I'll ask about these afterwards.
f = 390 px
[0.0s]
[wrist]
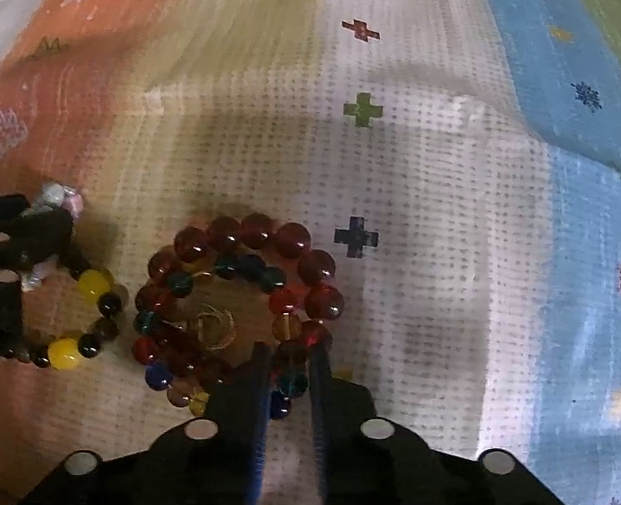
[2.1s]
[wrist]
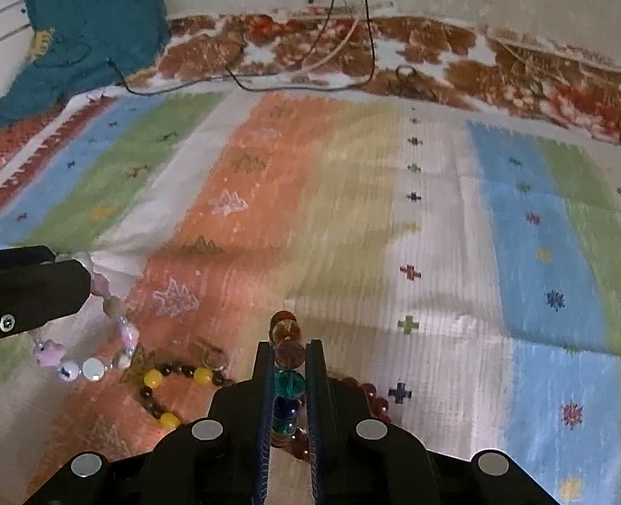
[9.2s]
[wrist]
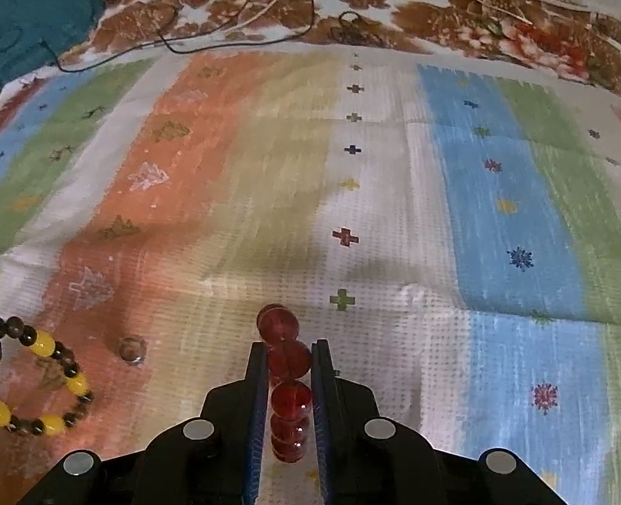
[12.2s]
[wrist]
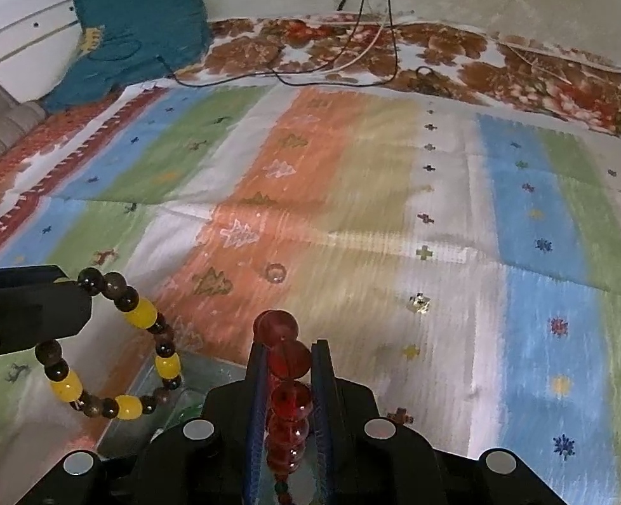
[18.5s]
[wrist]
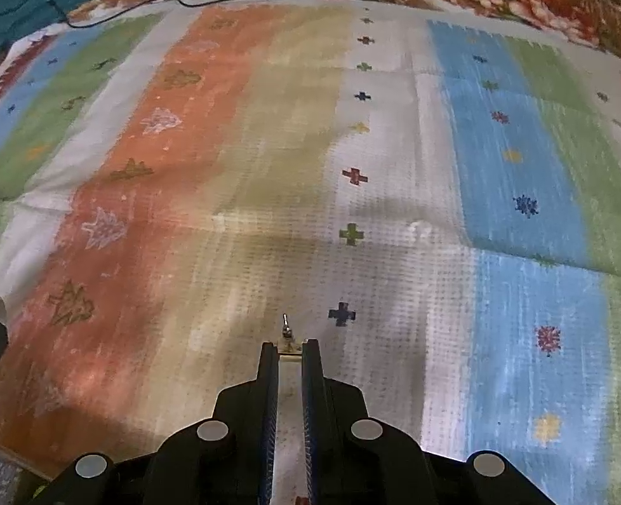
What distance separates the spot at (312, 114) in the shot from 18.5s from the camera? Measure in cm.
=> Around 33.8 centimetres.
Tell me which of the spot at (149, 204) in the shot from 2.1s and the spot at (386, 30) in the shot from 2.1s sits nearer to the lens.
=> Pretty sure it's the spot at (149, 204) in the shot from 2.1s.
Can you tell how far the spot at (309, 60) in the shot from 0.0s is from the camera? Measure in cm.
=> The spot at (309, 60) in the shot from 0.0s sits about 16.6 centimetres away.
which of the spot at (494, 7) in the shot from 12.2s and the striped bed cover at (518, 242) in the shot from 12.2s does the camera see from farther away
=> Farther: the spot at (494, 7) in the shot from 12.2s
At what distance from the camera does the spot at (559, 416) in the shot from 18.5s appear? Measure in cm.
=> I'd say 19.4 centimetres.
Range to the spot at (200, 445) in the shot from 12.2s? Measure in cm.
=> The depth is 7.0 centimetres.
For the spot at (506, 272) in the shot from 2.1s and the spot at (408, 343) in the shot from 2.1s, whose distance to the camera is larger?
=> The spot at (506, 272) in the shot from 2.1s, by depth.
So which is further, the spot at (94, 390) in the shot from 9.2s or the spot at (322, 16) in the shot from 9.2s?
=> The spot at (322, 16) in the shot from 9.2s is farther.
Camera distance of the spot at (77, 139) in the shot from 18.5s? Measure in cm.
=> Depth: 33.8 centimetres.
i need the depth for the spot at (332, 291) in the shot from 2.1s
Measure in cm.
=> Looks like 31.4 centimetres.
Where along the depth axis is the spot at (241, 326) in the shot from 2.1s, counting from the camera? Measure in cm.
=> 29.7 centimetres.
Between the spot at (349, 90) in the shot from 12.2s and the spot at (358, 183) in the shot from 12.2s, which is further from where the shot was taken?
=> That's the spot at (349, 90) in the shot from 12.2s.
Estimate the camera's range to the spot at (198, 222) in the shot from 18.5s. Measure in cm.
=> Around 27.5 centimetres.
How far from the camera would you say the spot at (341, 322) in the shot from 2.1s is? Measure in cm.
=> I'd estimate 29.5 centimetres.
